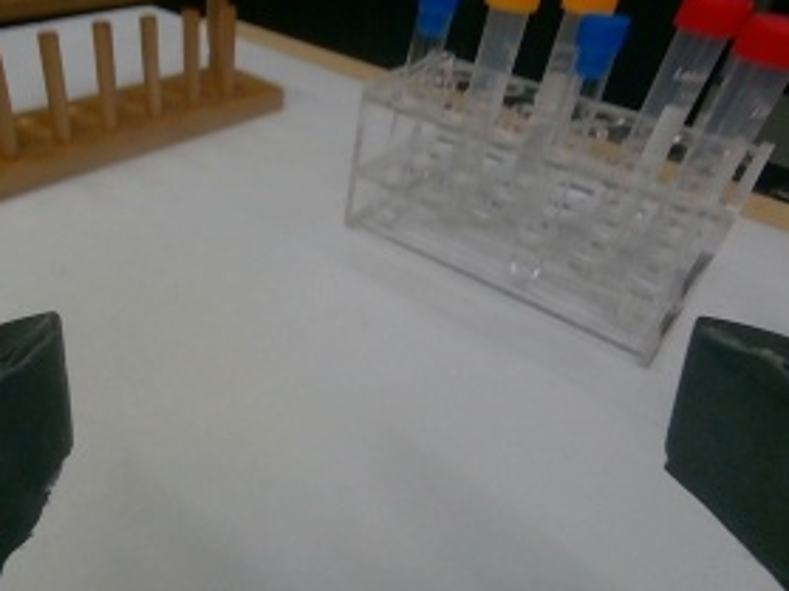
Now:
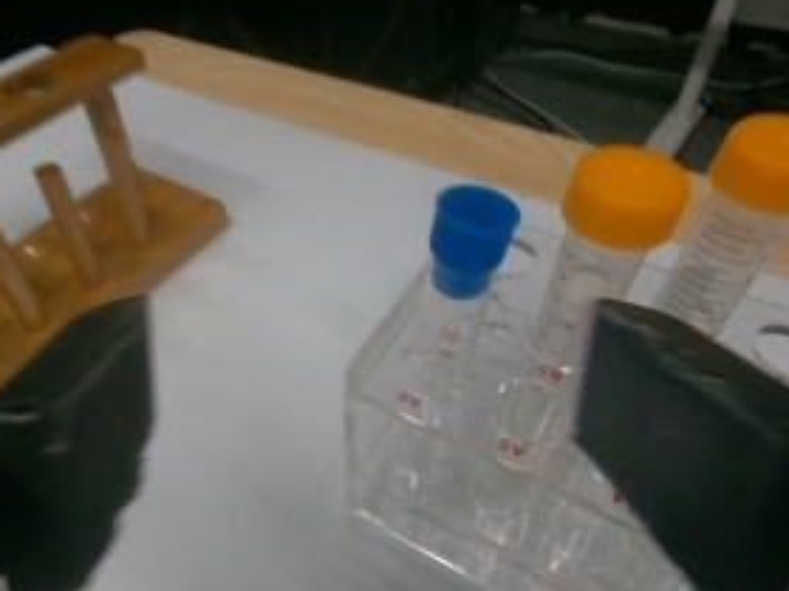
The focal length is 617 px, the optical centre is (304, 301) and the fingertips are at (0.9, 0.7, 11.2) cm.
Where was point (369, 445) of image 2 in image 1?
[373, 150]
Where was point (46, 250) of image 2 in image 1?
[172, 88]
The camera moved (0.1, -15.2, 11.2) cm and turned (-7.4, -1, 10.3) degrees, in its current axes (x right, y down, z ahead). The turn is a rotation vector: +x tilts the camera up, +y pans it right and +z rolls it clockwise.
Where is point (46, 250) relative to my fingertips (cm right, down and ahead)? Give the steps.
Match in image 1: (172, 88)
Lens distortion: small
Without the rotation = (172, 88) rotated by (7.4, 1, -10.3) degrees = (132, 24)
Parallax in y = 24 - 250 = -226 px
Pixels from centre = 24 - 301 = -277 px
Depth = (focal length * move down - pixels from centre * move ahead) / parallax = (617 * (-15.2) - (-277) * 11.2) / (-226) = (-9378.4 - (-3102.4)) / (-226) = -6276 / (-226) = 27.8 cm
Right of the camera = (x - centre x) * depth / focal length = (46 - 304) * 27.8 / 617 = -11.6 cm
Down from the camera = (y - centre y) * depth / focal length = (250 - 301) * 27.8 / 617 = -2.3 cm
Offset = (right, down, depth) - fingertips = (-11.6, -2.3, 27.8) - (0.9, 0.7, 11.2) = (-12.5, -3.0, 16.6) cm
Between the fingers? no
